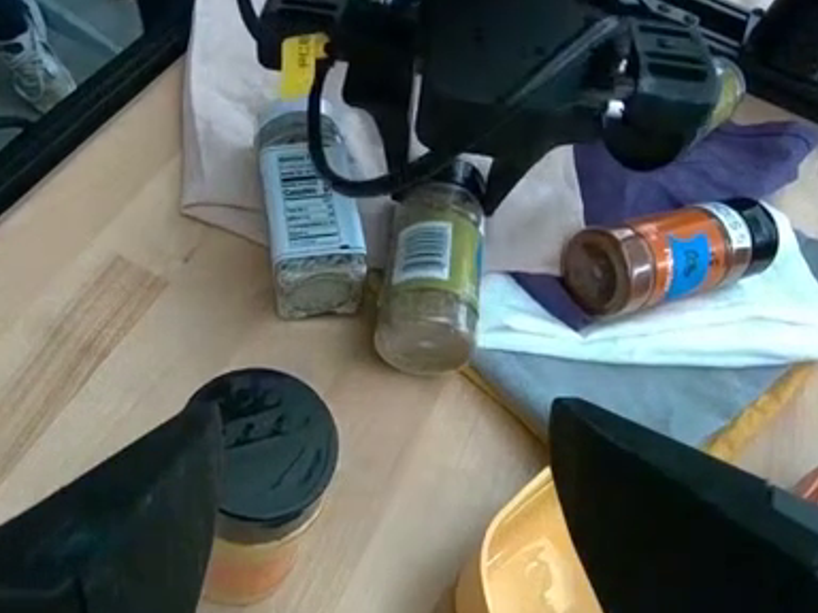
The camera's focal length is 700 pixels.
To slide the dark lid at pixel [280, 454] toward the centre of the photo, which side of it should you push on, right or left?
Left
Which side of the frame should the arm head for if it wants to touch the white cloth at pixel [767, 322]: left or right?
Right
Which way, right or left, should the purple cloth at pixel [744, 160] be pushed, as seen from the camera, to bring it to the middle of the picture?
Left
